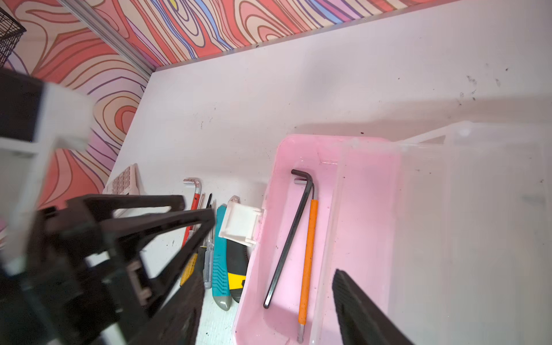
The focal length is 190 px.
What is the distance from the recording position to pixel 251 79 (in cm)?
46.8

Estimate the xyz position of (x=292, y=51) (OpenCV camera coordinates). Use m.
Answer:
(0.063, -0.260, 0.445)

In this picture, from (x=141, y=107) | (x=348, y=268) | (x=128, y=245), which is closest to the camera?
(x=128, y=245)

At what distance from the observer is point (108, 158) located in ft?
2.06

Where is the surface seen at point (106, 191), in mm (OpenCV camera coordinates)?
(-435, 49, 532)

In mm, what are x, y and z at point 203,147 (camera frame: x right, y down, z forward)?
(-145, -53, 457)

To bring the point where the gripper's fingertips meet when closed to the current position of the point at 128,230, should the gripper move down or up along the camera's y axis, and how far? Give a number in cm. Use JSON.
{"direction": "up", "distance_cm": 1.9}

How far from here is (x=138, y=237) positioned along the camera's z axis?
4.57 inches

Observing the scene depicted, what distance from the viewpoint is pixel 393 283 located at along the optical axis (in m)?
0.24

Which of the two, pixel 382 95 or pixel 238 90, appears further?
pixel 238 90

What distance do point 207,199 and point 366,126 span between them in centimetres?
32.4

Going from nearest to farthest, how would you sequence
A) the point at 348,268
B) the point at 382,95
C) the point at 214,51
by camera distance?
1. the point at 348,268
2. the point at 382,95
3. the point at 214,51

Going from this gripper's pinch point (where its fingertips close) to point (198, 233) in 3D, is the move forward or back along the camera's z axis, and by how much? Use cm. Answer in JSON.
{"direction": "forward", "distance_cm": 6.4}

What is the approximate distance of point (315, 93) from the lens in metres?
0.38

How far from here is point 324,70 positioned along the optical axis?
39.1cm

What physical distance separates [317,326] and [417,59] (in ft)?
1.36

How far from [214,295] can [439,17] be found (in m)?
0.58

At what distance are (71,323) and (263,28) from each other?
576mm

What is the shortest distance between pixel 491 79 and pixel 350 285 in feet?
1.25

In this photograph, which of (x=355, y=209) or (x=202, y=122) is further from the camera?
(x=202, y=122)

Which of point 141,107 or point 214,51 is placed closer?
point 214,51

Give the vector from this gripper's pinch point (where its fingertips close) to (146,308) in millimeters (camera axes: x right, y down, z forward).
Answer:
(-71, 27, 23)

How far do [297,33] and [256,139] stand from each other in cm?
28.8

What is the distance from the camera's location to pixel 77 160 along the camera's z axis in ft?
1.83

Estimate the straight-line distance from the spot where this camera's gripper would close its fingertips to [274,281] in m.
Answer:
0.22

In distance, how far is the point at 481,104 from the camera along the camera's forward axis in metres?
0.27

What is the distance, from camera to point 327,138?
0.26 meters
